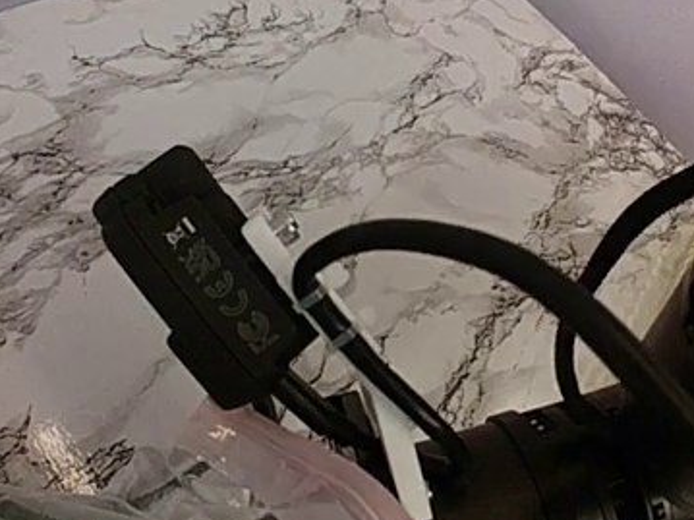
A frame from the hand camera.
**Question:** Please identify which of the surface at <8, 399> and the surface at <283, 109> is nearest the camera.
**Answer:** The surface at <8, 399>

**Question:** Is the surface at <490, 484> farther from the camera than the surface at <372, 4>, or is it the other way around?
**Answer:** The surface at <372, 4>

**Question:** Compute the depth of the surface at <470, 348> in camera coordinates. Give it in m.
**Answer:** 0.383 meters

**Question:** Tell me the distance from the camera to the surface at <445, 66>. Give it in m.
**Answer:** 0.525 meters

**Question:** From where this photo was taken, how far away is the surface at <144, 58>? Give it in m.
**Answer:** 0.424 meters

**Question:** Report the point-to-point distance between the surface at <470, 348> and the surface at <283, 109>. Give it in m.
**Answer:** 0.203 meters

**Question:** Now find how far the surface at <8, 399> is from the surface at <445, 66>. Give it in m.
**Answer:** 0.412 meters

